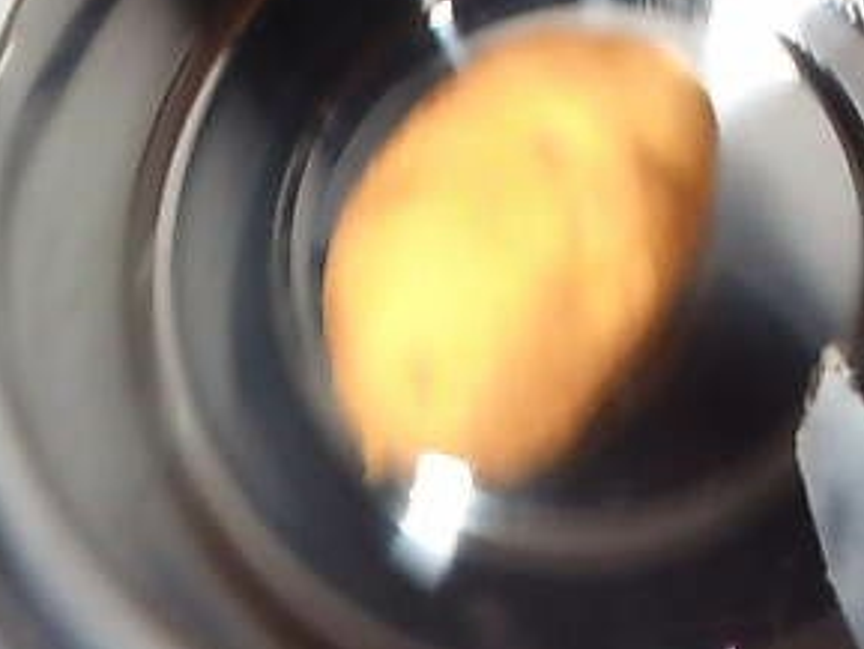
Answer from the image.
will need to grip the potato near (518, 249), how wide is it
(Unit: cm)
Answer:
about 6.1 cm
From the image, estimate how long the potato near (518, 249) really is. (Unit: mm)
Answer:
about 97 mm
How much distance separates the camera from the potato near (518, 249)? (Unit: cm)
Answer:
about 23.4 cm
